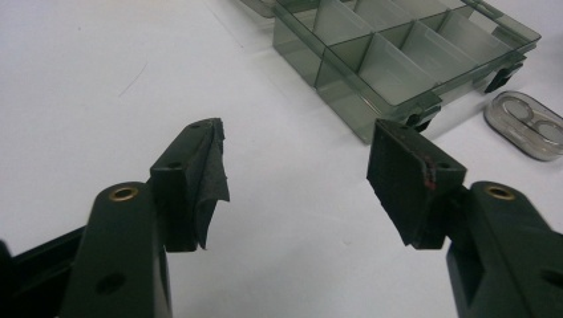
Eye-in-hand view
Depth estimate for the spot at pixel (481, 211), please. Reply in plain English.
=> From where the picture was taken, the spot at pixel (481, 211) is about 68mm away.
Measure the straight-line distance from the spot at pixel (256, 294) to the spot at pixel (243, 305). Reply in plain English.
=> Between the spot at pixel (256, 294) and the spot at pixel (243, 305), the distance is 8mm.
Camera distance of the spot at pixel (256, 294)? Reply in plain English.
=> Looking through the camera, the spot at pixel (256, 294) is about 141mm away.
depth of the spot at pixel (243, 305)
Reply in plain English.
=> The depth of the spot at pixel (243, 305) is 138mm.
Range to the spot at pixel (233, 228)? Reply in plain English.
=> The distance from the camera to the spot at pixel (233, 228) is 158mm.
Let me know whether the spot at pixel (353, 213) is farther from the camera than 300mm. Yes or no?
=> no
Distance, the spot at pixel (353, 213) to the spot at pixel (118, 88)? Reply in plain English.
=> From the spot at pixel (353, 213) to the spot at pixel (118, 88) it is 181mm.
